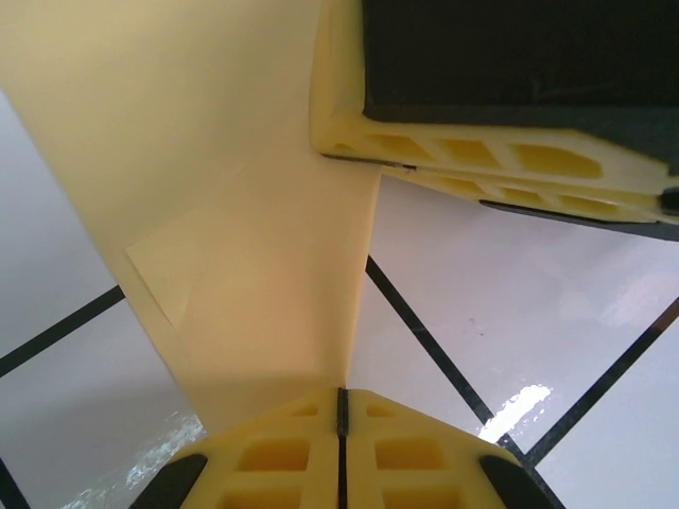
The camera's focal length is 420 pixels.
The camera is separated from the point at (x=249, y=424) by 7.4 centimetres.
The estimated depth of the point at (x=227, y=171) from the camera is 12.0 centimetres.
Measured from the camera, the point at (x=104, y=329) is 10.5 centimetres away.
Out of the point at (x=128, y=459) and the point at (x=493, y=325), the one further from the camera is the point at (x=493, y=325).
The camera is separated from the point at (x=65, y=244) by 10.9 centimetres.
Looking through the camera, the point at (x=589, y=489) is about 11.1 centimetres away.
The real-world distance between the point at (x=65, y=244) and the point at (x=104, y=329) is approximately 2.5 centimetres.
